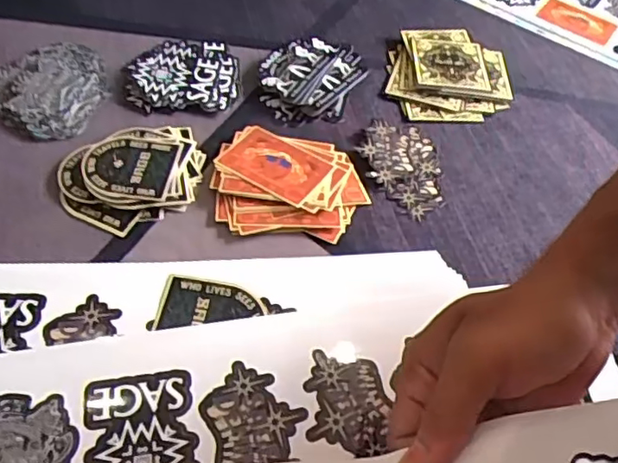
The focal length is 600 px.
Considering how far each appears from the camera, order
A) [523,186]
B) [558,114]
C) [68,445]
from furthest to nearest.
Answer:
1. [558,114]
2. [523,186]
3. [68,445]

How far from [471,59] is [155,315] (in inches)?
14.88

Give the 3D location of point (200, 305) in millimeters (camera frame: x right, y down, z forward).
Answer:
(-67, 46, 372)

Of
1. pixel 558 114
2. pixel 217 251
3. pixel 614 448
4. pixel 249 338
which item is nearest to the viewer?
pixel 614 448

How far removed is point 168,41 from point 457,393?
420mm

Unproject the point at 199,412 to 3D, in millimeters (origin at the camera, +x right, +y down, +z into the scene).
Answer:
(-60, 99, 329)

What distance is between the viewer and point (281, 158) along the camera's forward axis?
1.539ft

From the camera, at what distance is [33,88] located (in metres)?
0.49

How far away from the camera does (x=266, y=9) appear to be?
0.59m

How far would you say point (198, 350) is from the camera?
0.35 metres

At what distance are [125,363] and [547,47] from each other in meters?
0.49

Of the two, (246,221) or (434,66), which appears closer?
(246,221)

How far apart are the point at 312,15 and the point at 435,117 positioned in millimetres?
165

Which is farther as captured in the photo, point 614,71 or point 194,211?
point 614,71

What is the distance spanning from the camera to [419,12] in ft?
2.00

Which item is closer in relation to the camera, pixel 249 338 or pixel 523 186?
pixel 249 338

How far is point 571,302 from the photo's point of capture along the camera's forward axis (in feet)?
0.86

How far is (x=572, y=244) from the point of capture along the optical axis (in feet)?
0.92

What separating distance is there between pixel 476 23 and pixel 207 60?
0.27 meters

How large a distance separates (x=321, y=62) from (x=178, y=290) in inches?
10.54

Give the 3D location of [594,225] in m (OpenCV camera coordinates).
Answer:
(0.135, -0.003, 0.286)

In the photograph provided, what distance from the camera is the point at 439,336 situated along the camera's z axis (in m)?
0.28

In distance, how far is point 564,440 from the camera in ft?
0.86
